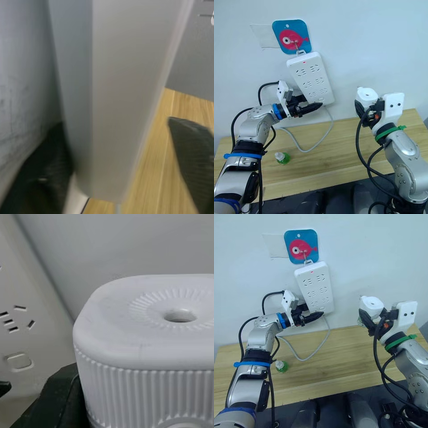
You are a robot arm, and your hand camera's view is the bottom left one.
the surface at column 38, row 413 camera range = 68 millimetres.
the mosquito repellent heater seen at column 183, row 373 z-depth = 60 millimetres.
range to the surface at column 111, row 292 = 97 millimetres.
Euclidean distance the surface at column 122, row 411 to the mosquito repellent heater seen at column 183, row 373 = 18 millimetres.
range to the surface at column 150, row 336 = 65 millimetres.
